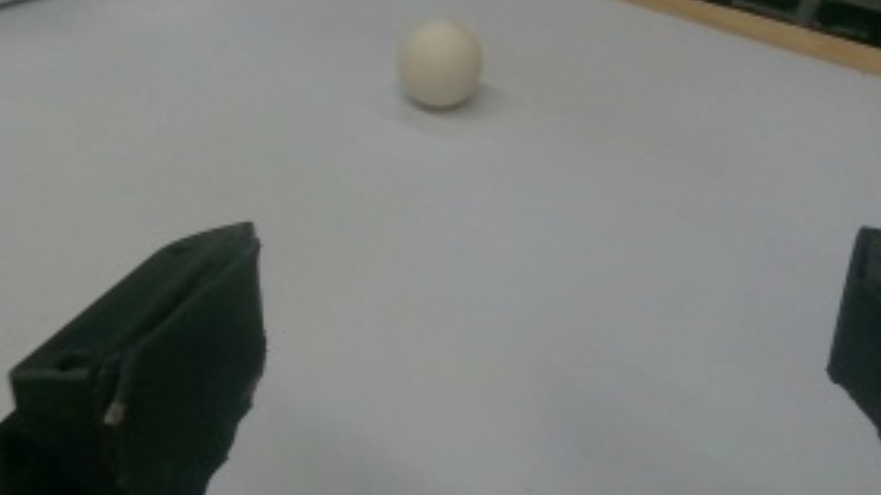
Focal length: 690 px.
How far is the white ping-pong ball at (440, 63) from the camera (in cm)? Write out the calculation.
Real span ≈ 3.9 cm
Endpoints: (440, 20), (440, 106)
Span in the image = 106 - 20 = 86 px
Depth = focal length * real span / span in the image = 690 * 3.9 / 86 = 31.3 cm
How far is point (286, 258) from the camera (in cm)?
24.9
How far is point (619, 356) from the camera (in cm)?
22.1
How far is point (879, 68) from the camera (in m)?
0.446
